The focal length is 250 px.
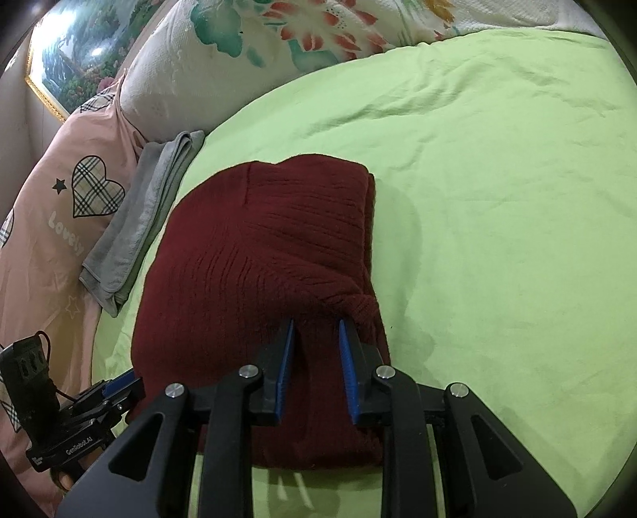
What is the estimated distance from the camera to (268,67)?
15.04 inches

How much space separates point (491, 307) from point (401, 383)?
0.261 ft

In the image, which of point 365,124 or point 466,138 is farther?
point 365,124

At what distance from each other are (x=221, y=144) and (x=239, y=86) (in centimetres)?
15.0

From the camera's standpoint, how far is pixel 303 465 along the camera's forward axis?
0.093m

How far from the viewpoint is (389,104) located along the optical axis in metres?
0.249

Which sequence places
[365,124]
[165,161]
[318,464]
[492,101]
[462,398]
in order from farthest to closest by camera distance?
[165,161]
[365,124]
[492,101]
[318,464]
[462,398]

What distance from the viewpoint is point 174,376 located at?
13.5 cm

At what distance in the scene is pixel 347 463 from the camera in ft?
0.290

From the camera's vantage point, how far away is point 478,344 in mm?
103

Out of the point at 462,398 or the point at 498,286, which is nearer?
the point at 462,398

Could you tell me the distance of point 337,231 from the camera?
15.4cm

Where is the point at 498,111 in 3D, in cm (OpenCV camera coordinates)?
(18.4, -15.3, 15.7)

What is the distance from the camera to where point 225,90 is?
0.434 meters

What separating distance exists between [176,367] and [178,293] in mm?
51

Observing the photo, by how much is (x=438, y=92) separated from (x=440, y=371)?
0.301 metres

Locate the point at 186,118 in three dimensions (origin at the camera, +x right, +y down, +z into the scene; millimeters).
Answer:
(-349, -390, 505)

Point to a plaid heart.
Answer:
[91,189]
